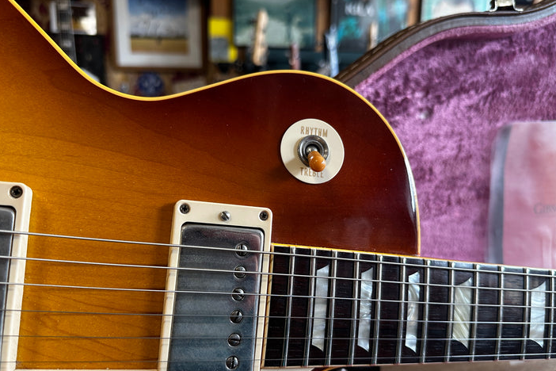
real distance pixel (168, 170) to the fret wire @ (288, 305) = 8 cm
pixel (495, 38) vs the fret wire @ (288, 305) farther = pixel (495, 38)
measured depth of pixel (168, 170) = 28 cm
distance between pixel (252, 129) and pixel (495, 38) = 19 cm
